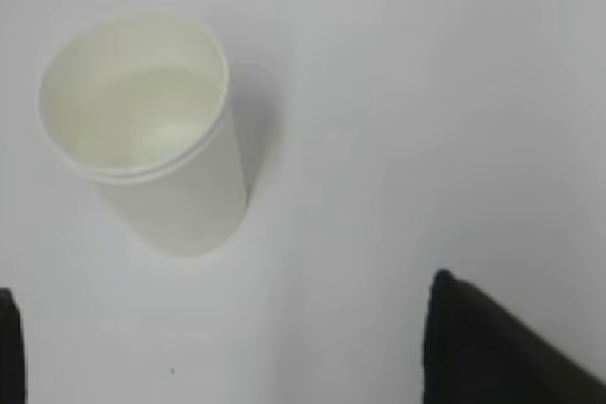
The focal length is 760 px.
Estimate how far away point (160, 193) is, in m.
0.278
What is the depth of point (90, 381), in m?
0.320
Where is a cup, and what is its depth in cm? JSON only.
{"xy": [135, 92], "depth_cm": 32.7}
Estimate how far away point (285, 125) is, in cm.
36.6
